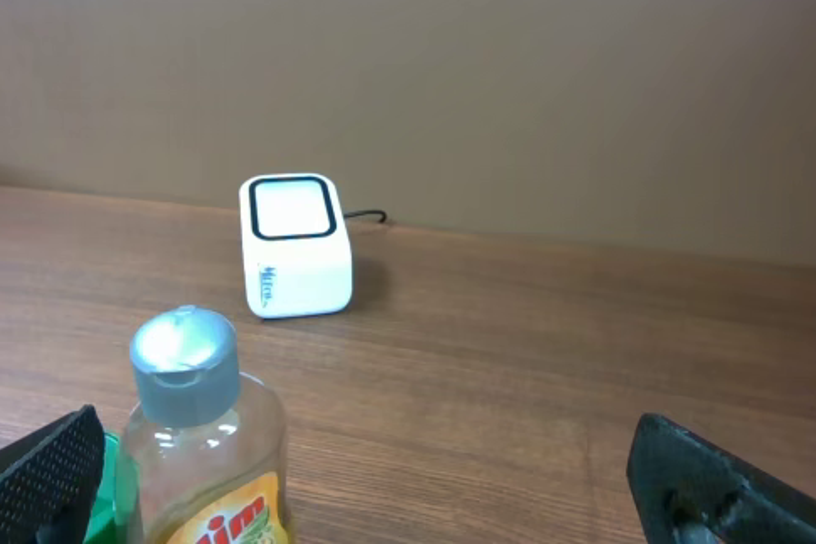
With only the camera's flash as light, would the bottle @ <201, 457> receive more flash light than the white barcode scanner?
yes
Suppose both were swapped for identical balls at the same spots. Which ball would appear tinier, the bottle @ <201, 457> or the white barcode scanner?
the white barcode scanner
The bottle @ <201, 457> lands on which side, left or right, if the image is flipped top-to-bottom?
left
